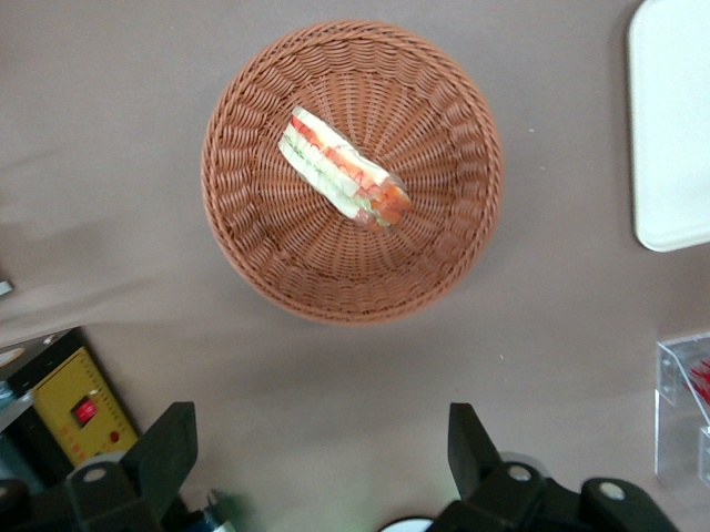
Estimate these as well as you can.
Please report the up or down distance, in the wrist camera image, between the gripper's pointing line and the round wicker basket near column 405, row 104. In mm, please. Return JSON. Count down as positive.
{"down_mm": -173}
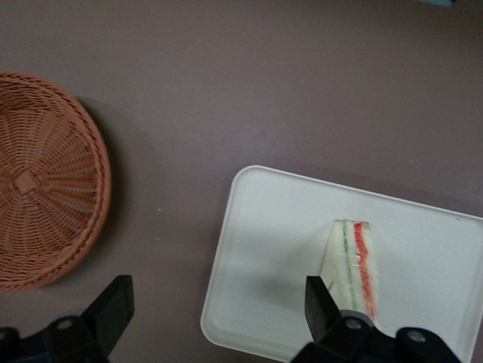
Please report the up or down distance, in the wrist camera image, between the gripper's pointing line and the round wicker basket near column 54, row 162. In mm, please. Return JSON. Use signs: + is down.
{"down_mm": -42}
